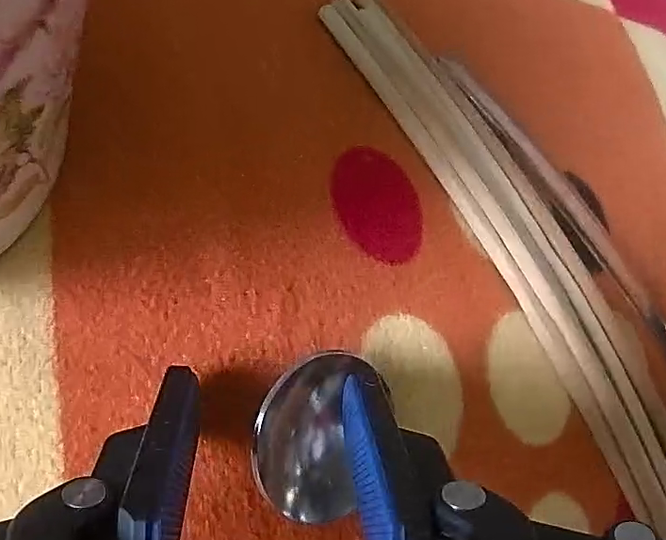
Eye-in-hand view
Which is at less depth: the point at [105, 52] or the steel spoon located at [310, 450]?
The steel spoon located at [310, 450].
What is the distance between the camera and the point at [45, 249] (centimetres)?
12.8 centimetres.
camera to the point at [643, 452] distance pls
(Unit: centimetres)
16.3 centimetres.
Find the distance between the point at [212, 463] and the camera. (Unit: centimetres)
12.5 centimetres.
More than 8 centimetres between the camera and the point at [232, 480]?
Yes.
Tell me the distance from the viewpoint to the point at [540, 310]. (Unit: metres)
0.169 metres.
